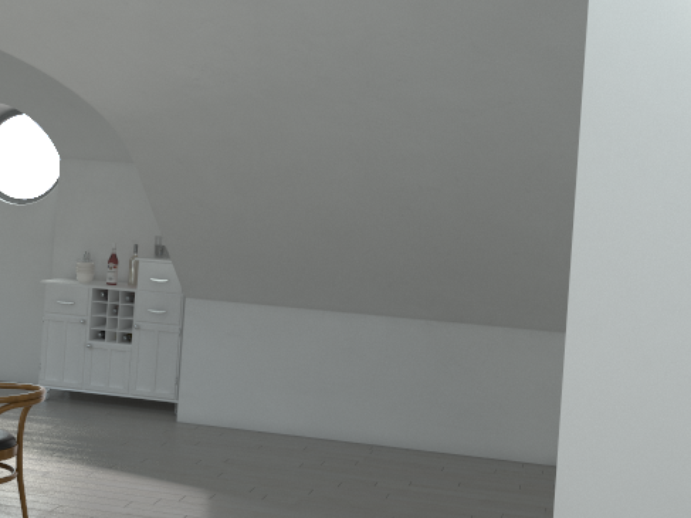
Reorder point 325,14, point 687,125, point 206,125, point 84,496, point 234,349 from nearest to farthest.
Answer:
point 687,125 → point 325,14 → point 84,496 → point 206,125 → point 234,349

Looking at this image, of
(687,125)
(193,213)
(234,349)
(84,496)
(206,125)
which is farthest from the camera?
(234,349)

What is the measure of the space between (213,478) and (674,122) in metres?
4.65

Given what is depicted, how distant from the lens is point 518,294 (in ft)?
27.5

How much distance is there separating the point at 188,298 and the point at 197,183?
146 cm

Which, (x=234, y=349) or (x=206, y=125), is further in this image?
(x=234, y=349)

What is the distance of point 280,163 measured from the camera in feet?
25.0

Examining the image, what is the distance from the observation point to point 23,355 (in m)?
10.3

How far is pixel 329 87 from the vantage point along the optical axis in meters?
6.96

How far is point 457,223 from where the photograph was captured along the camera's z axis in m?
7.85

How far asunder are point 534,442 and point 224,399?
2207 mm

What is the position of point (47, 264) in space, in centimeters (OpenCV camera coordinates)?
(-246, 5, 1027)

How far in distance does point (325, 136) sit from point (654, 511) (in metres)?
4.09

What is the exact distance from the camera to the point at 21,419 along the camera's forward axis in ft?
20.0

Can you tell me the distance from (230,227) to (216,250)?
1.05 ft

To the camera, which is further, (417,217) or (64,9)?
(417,217)

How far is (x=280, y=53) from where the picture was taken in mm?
6790

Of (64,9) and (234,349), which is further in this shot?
(234,349)

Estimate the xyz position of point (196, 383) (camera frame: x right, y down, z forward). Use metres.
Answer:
(-1.09, 0.91, 9.20)

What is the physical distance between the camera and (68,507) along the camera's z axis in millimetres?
6662

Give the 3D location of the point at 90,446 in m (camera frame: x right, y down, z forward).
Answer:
(-1.66, 1.21, 8.18)

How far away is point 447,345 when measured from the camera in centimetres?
885

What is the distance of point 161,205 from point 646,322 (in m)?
5.07
